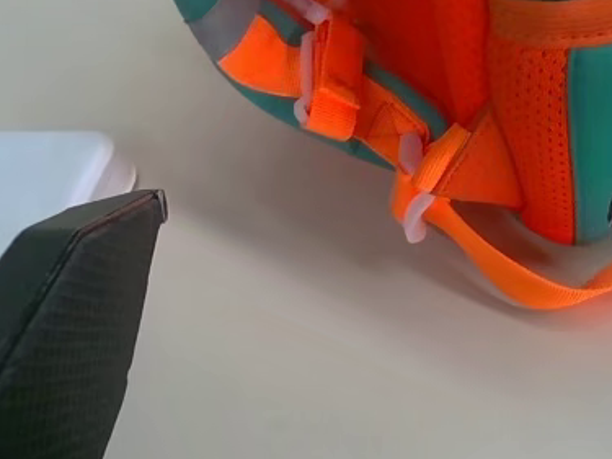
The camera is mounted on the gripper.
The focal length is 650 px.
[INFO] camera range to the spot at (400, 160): 19.2 cm
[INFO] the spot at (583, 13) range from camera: 13.1 cm
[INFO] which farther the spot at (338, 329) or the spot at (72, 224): the spot at (338, 329)
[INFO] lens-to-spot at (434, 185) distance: 17.3 cm
